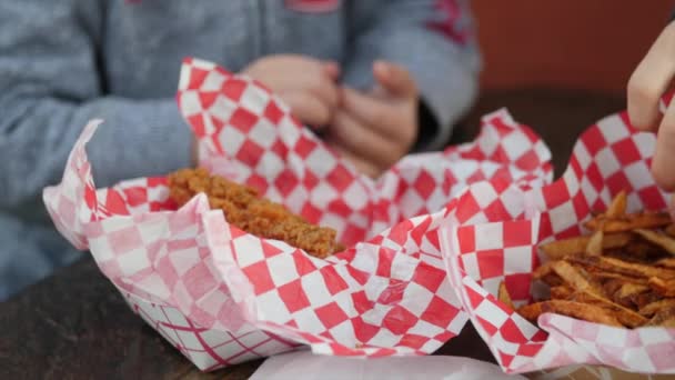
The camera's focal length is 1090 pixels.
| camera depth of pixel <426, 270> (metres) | 0.581 |
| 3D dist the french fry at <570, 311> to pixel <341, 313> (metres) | 0.117 |
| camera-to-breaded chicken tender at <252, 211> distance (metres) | 0.611 |
